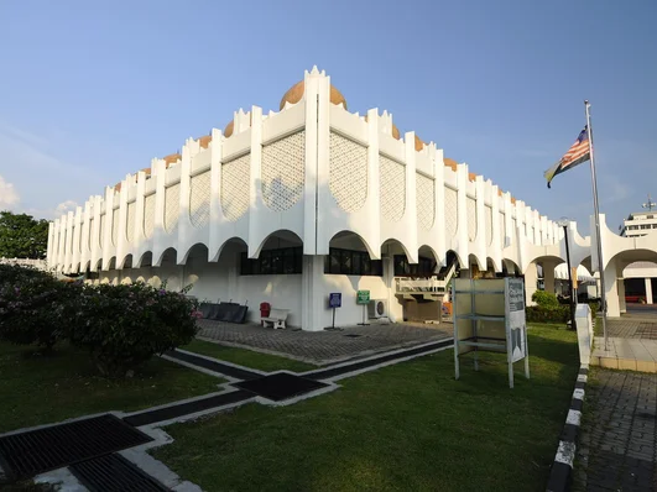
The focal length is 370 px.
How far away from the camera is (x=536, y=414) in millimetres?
5680

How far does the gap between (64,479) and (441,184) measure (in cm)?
2116

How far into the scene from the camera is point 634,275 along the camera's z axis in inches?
1687

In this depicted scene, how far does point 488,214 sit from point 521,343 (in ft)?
74.5

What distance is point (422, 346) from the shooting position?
40.0 feet

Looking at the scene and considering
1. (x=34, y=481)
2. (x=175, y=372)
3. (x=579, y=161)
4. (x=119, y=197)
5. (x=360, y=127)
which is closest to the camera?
(x=34, y=481)

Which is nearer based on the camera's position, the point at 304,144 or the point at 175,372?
the point at 175,372

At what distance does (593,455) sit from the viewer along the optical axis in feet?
14.4

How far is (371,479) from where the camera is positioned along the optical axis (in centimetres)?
362

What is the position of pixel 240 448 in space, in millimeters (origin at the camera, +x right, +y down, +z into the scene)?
(-1011, 2319, 4241)

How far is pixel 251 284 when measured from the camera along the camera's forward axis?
776 inches

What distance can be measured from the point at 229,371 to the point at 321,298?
8.02 m

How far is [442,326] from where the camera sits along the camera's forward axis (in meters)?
17.5

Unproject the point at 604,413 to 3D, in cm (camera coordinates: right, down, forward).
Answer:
(423, 257, 578)

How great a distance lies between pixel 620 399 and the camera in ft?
21.2

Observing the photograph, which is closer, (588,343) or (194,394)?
(194,394)

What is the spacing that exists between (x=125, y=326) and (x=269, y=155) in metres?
11.7

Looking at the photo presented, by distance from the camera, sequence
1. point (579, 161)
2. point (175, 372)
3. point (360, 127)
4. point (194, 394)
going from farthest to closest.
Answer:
point (360, 127)
point (579, 161)
point (175, 372)
point (194, 394)

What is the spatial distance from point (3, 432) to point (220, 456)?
307cm

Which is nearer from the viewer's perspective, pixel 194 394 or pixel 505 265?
pixel 194 394

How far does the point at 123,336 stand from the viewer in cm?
644

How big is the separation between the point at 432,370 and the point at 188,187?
17.9 m

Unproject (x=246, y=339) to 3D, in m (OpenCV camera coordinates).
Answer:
(-2.91, 3.31, 13.14)
